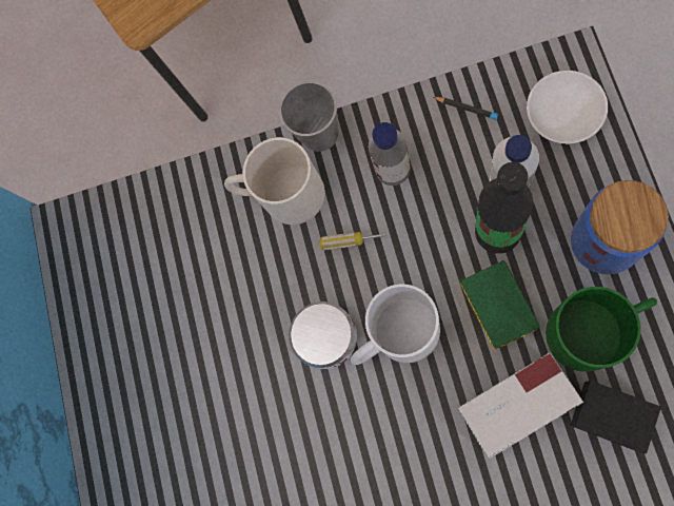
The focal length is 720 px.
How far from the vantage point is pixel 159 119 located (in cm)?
210.6

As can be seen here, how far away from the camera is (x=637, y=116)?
6.197ft

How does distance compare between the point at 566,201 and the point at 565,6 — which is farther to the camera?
the point at 565,6

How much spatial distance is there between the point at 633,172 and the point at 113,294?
0.721 metres

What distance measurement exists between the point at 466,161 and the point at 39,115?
5.395 ft

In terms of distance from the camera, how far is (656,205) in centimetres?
78.6

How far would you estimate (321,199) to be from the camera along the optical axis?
0.973 m

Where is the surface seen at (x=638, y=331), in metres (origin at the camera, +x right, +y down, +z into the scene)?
(0.337, 0.088, 0.799)

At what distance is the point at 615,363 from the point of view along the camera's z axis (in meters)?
0.795

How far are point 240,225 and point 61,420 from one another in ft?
1.170

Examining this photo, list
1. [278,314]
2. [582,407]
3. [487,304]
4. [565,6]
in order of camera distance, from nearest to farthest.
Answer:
[582,407] < [487,304] < [278,314] < [565,6]

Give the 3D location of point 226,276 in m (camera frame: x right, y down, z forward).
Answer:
(-0.151, 0.033, 0.984)

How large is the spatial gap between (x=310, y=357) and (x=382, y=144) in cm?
28.1

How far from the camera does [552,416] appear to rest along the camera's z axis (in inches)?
31.94

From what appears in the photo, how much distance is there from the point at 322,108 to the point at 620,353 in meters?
0.495

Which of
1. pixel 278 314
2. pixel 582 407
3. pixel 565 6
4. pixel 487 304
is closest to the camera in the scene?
pixel 582 407

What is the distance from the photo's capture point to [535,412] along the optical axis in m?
0.815

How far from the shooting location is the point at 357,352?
33.36 inches

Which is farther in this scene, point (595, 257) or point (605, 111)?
point (605, 111)

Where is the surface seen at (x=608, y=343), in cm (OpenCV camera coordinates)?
(33.5, 11.1, 88.5)

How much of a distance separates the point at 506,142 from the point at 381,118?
0.202 m

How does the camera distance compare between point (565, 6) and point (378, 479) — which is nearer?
point (378, 479)

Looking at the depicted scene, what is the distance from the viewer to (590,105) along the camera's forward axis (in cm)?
94.7
